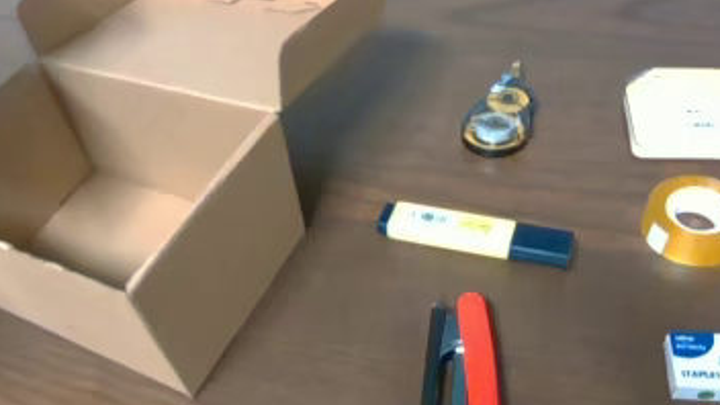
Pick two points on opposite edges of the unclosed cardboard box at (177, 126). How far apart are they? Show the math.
True size ≈ 22.4 cm
Endpoints: (18, 18), (299, 209)
Apparent size = √((299 - 18)² + (209 - 18)²) = 340 px
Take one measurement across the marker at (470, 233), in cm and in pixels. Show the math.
True size ≈ 11.2 cm
Endpoints: (381, 218), (571, 250)
Apparent size = √((571 - 381)² + (250 - 218)²) = 193 px
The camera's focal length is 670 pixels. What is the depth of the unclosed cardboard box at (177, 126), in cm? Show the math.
Distance = focal length × true size / apparent size = 670 × 22.4 / 340 = 44.1 cm
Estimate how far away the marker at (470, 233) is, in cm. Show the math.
Distance = focal length × true size / apparent size = 670 × 11.2 / 193 = 38.9 cm
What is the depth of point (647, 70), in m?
0.485
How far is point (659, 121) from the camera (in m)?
0.433
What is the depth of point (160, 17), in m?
0.467
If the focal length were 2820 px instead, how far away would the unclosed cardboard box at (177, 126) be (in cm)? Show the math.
Distance = focal length × true size / apparent size = 2820 × 22.4 / 340 = 185.8 cm
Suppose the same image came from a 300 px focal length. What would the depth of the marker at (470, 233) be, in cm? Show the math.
Distance = focal length × true size / apparent size = 300 × 11.2 / 193 = 17.4 cm
